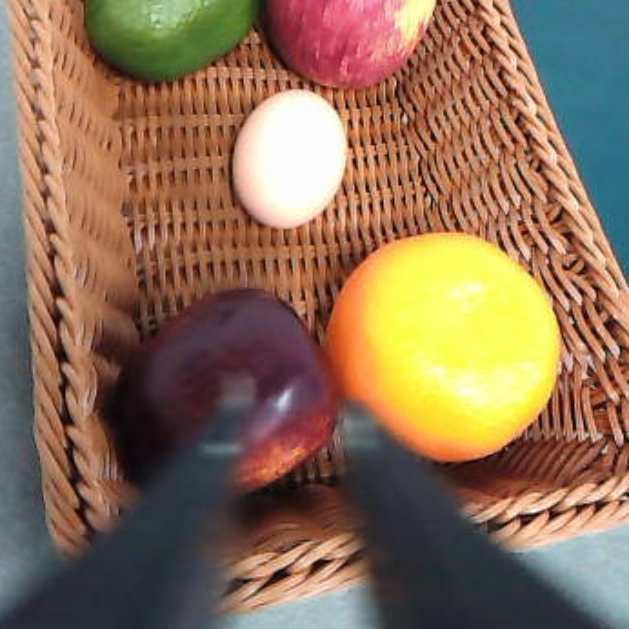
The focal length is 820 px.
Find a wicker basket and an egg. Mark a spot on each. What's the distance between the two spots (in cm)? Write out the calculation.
Wicker basket: pixel (139, 229), depth ≈ 32.0 cm
Egg: pixel (291, 139), depth ≈ 30.9 cm
Offset in the image plane ≈ 6.8 cm
Depth offset = 32.0 − 30.9 = 1.1 cm
Straight-line distance = √(offset in the image plane² + depth offset²) = √(6.8² + 1.1²) = 6.9 cm
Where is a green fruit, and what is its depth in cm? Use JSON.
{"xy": [171, 2], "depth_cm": 31.4}
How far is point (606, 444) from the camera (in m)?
0.28
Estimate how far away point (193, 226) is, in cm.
32.7
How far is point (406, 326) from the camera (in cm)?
26.0
